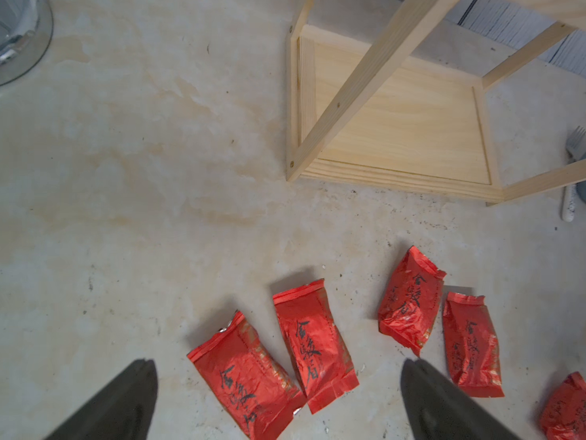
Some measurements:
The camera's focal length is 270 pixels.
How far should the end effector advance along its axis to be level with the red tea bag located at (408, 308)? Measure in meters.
Roughly 0.138 m.

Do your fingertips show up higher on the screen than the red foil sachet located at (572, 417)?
Yes.

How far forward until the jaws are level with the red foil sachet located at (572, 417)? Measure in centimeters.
Roughly 10.9 cm.

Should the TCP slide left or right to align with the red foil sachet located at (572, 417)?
Right.

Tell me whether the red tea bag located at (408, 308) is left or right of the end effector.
Right.

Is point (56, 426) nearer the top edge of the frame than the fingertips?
No.

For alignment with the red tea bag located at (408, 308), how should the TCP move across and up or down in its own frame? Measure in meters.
Right by 0.138 m, down by 0.110 m.

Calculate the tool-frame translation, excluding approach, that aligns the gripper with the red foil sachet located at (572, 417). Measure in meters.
Right by 0.344 m, down by 0.239 m.

